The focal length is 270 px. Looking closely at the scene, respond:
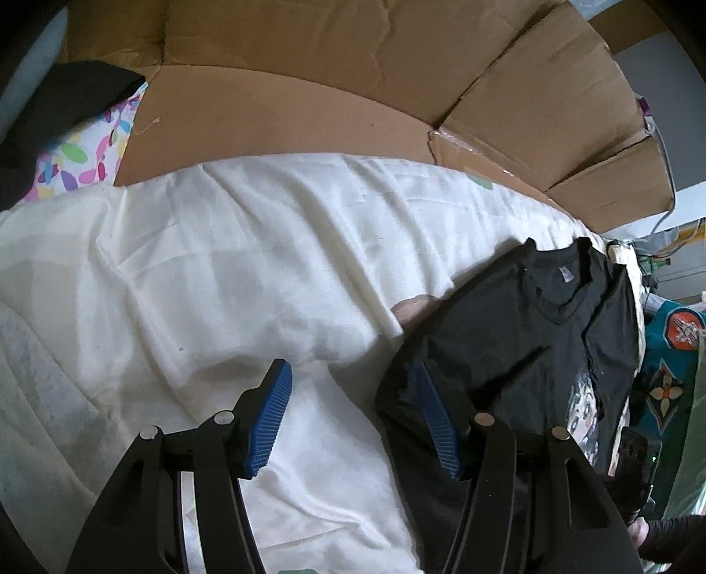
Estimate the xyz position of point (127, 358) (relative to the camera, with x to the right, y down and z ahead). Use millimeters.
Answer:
(-108, 30, 95)

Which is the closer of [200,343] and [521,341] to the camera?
[200,343]

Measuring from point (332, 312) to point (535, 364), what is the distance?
0.175 m

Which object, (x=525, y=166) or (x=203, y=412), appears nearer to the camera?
(x=203, y=412)

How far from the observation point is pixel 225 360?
0.377 feet

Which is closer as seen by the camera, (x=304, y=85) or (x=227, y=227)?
(x=227, y=227)

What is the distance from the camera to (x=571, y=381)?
8.17 inches

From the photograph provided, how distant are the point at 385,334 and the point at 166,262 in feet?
0.400

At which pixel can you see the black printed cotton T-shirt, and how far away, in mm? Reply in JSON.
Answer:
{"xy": [530, 327], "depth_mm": 195}

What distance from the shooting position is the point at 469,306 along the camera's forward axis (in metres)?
0.168

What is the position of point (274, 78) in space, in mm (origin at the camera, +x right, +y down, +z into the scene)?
(-67, -190, 174)

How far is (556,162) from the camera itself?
23.5 centimetres

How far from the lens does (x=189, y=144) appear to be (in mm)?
141

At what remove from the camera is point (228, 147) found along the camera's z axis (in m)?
0.151

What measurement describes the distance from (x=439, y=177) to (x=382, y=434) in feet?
0.605

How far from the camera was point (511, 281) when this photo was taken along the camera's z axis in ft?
0.627

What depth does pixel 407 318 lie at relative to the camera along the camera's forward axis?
0.153m

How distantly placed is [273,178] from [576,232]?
37.8cm
